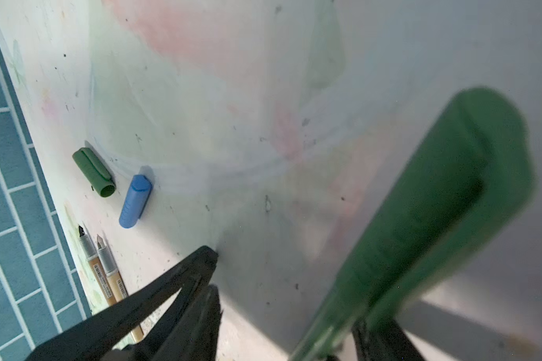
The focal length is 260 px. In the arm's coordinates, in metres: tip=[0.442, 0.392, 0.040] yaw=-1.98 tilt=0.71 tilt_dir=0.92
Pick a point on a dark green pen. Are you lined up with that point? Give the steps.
Dark green pen: at (324, 337)
Spot straight below the gripper: (309, 267)
Error right in the image ≈ 0.010 m
Error up in the image ≈ -0.025 m
Image right, in the arm's axes = (cos(yaw), sin(yaw)) = (cos(-1.98), sin(-1.98)) = (-0.398, -0.917)
Image up, in the arm's axes = (-sin(yaw), cos(yaw)) = (0.917, -0.398)
Move = error right × image right + error up × image up = 0.010 × (-0.398, -0.917) + (-0.025) × (0.917, -0.398) = (-0.027, 0.001) m
Goal = tip + move = (0.442, 0.392) + (-0.027, 0.001) = (0.415, 0.393) m
Distance to move = √((-0.027)² + 0.001²) = 0.027 m
Lined up (within 0.02 m)? 0.027 ≥ 0.02, so no
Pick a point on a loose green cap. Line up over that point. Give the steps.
Loose green cap: at (93, 172)
Spot straight below the gripper: (309, 267)
Error right in the image ≈ -0.211 m
Error up in the image ≈ -0.013 m, after correcting for the viewing angle (in raw pixels, the point is above the landing spot)
Image right, in the arm's axes = (cos(yaw), sin(yaw)) = (cos(-1.98), sin(-1.98)) = (-0.398, -0.917)
Image up, in the arm's axes = (-sin(yaw), cos(yaw)) = (0.917, -0.398)
Move = error right × image right + error up × image up = -0.211 × (-0.398, -0.917) + (-0.013) × (0.917, -0.398) = (0.072, 0.199) m
Goal = tip + move = (0.442, 0.392) + (0.072, 0.199) = (0.514, 0.591) m
Distance to move = √(0.072² + 0.199²) = 0.212 m
Lined up before the move (within 0.02 m)? 0.212 ≥ 0.02, so no
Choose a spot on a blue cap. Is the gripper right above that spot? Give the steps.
Blue cap: at (135, 201)
Spot straight below the gripper: (309, 267)
Error right in the image ≈ -0.135 m
Error up in the image ≈ -0.014 m, after correcting for the viewing angle (in raw pixels, the point is above the landing spot)
Image right, in the arm's axes = (cos(yaw), sin(yaw)) = (cos(-1.98), sin(-1.98)) = (-0.398, -0.917)
Image up, in the arm's axes = (-sin(yaw), cos(yaw)) = (0.917, -0.398)
Move = error right × image right + error up × image up = -0.135 × (-0.398, -0.917) + (-0.014) × (0.917, -0.398) = (0.041, 0.129) m
Goal = tip + move = (0.442, 0.392) + (0.041, 0.129) = (0.483, 0.521) m
Distance to move = √(0.041² + 0.129²) = 0.135 m
Lined up (within 0.02 m)? 0.135 ≥ 0.02, so no
